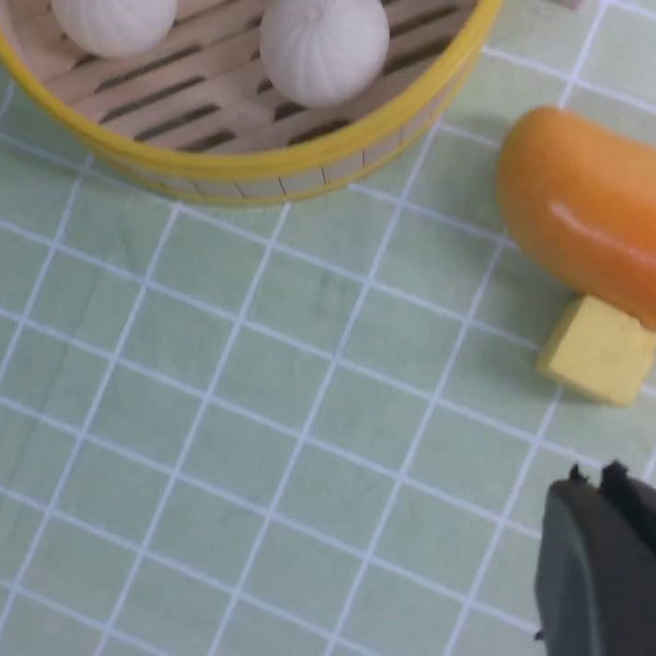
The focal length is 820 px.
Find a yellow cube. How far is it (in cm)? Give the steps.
Location: (598, 356)
Opposite edges: (580, 391), (620, 311)
Apparent span = sqrt((620 - 580)^2 + (391 - 311)^2) = 89 px
Physical span: about 3.7 cm
Depth = focal length * physical span / apparent span = 820 * 3.7 / 89 = 34.1 cm
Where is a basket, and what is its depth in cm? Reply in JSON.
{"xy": [180, 115], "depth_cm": 37.7}
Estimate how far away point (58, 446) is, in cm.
41.2
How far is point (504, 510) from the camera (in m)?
0.379
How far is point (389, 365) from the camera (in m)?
0.387
